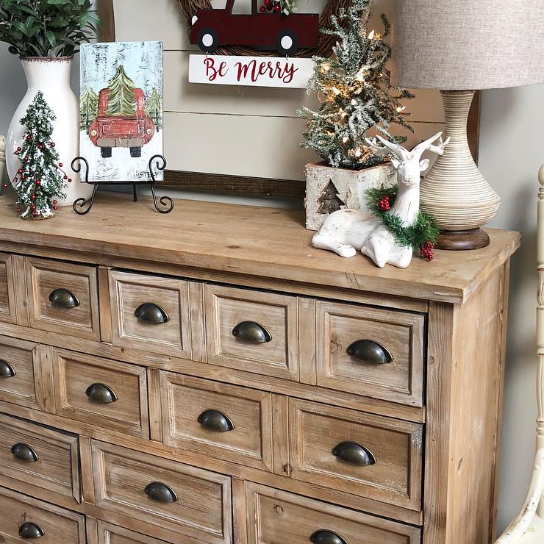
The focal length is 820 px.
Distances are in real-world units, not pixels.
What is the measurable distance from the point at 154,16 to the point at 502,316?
1098 millimetres

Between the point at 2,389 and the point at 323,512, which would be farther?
the point at 2,389

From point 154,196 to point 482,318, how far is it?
0.87 m

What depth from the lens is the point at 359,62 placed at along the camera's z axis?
1653 mm

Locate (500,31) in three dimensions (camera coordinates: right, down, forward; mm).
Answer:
(382, -403, 1379)

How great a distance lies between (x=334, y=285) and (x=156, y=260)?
1.26 ft

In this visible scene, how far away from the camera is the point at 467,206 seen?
59.7 inches

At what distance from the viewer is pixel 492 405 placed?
1.72 m

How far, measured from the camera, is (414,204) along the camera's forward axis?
4.88 feet

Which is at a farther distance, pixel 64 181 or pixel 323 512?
pixel 64 181

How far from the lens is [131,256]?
5.38ft

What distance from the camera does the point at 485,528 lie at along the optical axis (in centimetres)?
180

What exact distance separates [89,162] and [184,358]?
1.88 ft

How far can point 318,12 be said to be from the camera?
70.9 inches

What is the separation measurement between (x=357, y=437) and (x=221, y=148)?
826mm

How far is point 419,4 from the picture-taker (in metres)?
1.41

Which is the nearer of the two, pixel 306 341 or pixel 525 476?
pixel 306 341

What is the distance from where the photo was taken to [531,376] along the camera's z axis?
180 centimetres

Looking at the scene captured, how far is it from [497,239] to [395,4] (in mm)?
496

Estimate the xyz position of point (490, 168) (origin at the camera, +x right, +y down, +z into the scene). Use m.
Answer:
(0.46, -0.22, 1.74)

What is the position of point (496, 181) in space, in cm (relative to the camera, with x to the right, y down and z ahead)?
(47, -19, 174)
